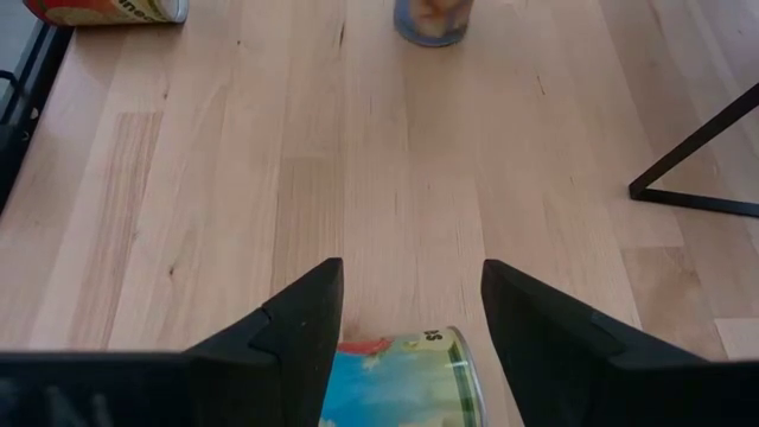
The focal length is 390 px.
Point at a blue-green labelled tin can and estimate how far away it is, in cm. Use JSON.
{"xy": [431, 19], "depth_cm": 31.4}
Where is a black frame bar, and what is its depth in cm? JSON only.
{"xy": [657, 196], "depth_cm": 27.5}
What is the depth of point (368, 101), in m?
0.305
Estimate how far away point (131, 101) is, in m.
0.299
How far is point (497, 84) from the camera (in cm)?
31.6
